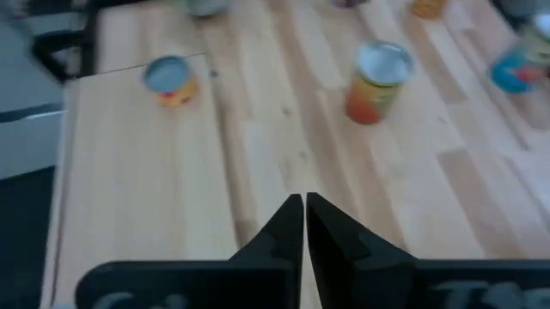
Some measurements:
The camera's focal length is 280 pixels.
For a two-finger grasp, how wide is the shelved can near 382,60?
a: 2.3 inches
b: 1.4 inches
a

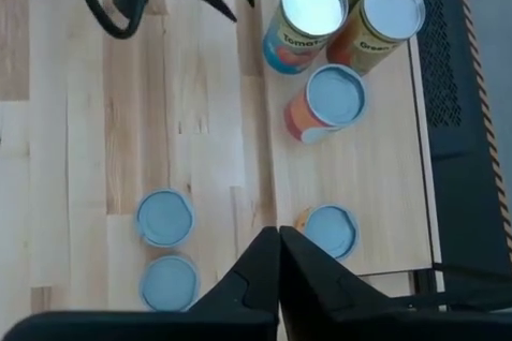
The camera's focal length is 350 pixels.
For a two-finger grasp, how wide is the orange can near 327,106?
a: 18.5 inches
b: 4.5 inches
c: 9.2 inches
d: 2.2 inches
d

